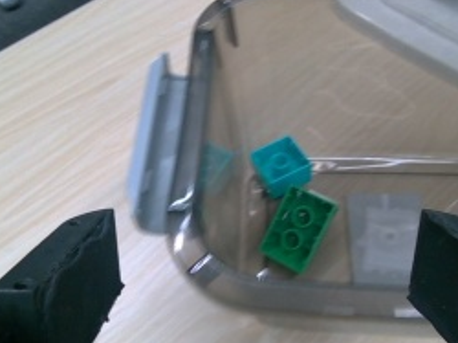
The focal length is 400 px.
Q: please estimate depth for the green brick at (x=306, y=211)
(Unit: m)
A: 0.254 m from the camera.
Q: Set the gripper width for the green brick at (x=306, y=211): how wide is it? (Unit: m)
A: About 0.033 m, judging by the image.
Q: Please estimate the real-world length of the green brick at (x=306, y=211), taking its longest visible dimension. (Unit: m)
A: close to 0.050 m
